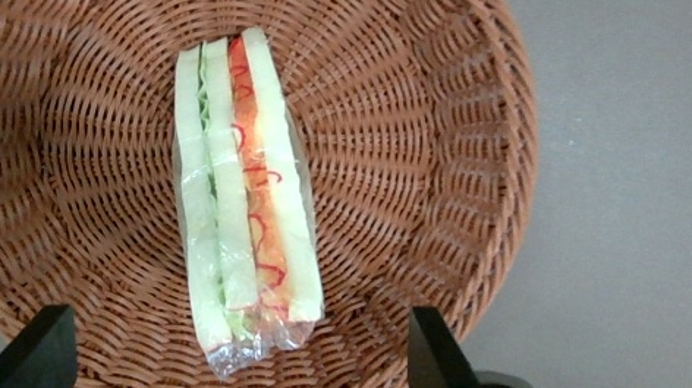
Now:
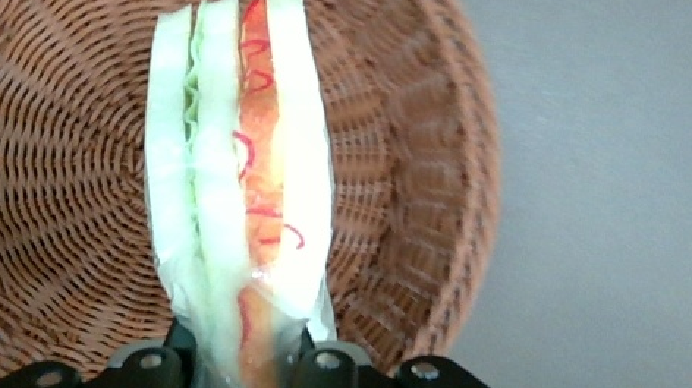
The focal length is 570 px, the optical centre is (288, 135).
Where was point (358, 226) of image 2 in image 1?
[395, 218]
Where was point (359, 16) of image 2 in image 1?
[422, 30]
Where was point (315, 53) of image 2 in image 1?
[377, 59]
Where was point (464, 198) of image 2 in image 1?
[498, 206]
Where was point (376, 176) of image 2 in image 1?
[416, 175]
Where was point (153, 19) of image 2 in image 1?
[236, 9]
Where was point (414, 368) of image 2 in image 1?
on the gripper
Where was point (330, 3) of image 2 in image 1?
[397, 14]
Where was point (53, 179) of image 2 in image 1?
[127, 142]
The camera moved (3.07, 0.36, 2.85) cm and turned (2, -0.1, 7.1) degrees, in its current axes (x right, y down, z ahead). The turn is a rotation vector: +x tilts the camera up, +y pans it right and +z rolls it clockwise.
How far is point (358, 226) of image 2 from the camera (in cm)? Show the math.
Same point in image 1: (395, 218)
Lens distortion: small
With the camera's turn undone = (395, 218) rotated by (-2, 0.1, -7.1) degrees = (407, 224)
Parallax in x = 407 − 358 = 49 px
Pixels from centre = 407 − 288 = 119 px
Depth = (focal length × move right − pixels from centre × move ahead) / parallax = (570 × 3.07 − 119 × 2.85) / 49 = (1749.9 − 339.15) / 49 = 1410.75 / 49 = 28.8 cm
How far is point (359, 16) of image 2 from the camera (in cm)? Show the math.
Same point in image 1: (422, 30)
Lens distortion: small
With the camera's turn undone = (422, 30) rotated by (-2, 0.1, -7.1) degrees = (410, 35)
Parallax in x = 410 − 359 = 51 px
Pixels from centre = 410 − 288 = 122 px
Depth = (focal length × move right − pixels from centre × move ahead) / parallax = (570 × 3.07 − 122 × 2.85) / 51 = (1749.9 − 347.7) / 51 = 1402.2 / 51 = 27.5 cm
